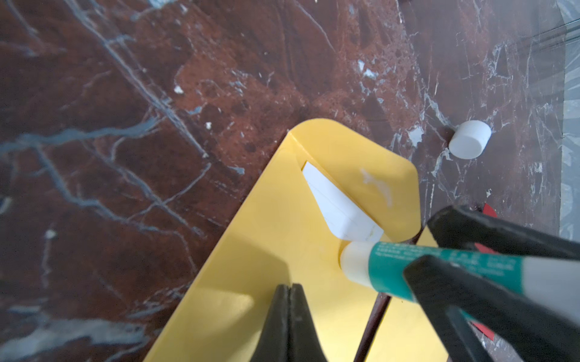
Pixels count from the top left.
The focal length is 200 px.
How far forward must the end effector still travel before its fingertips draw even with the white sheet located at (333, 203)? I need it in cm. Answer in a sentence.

The forward offset of the white sheet located at (333, 203) from the gripper's fingertips along the approach axis is 3.4 cm.

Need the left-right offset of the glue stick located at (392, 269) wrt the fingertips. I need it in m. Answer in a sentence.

With respect to the gripper tips, the lateral displacement of the glue stick located at (392, 269) is 0.045 m right.

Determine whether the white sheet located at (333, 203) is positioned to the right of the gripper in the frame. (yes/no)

yes

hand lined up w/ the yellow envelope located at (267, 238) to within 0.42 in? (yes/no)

no

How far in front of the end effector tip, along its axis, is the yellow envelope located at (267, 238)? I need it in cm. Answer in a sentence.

Looking down the gripper's axis, the fingertips are behind the yellow envelope located at (267, 238) by 1.0 cm.

